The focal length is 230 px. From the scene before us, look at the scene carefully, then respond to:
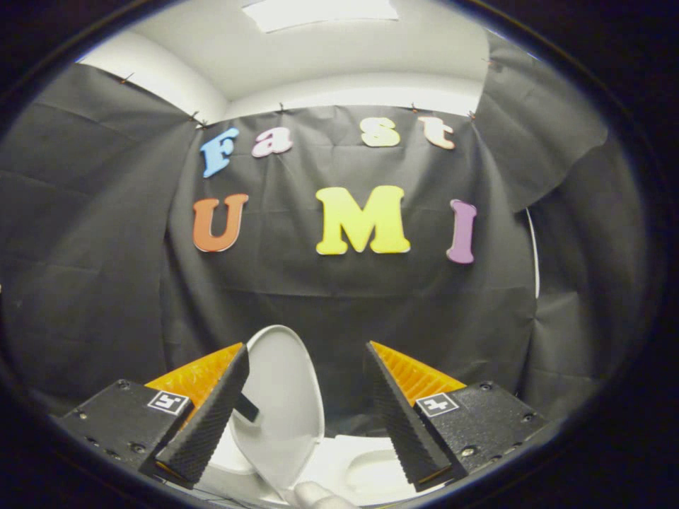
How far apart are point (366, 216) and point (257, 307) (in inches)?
27.82

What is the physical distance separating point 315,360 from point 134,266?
1.05 metres

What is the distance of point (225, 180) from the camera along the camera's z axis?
1.12 m

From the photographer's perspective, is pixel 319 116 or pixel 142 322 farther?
pixel 319 116

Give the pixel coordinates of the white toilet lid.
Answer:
(281,396)

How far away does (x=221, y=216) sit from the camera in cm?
107.7

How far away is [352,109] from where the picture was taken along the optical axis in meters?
1.14

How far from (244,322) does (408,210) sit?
0.99 m

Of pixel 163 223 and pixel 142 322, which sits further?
pixel 163 223

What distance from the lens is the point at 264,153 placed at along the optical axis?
1.11 meters

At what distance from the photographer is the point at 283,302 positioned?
1.00 meters

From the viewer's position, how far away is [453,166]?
3.329 feet

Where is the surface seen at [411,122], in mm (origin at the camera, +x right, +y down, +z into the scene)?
(457, -894, 1088)

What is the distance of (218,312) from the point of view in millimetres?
1001

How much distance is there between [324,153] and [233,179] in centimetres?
52.7

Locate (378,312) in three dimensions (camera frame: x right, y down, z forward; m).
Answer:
(0.178, 0.292, 0.968)

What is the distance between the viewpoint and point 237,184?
1102 mm

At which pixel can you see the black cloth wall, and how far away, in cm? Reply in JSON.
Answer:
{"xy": [348, 304], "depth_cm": 98.1}

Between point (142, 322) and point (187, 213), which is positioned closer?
point (142, 322)
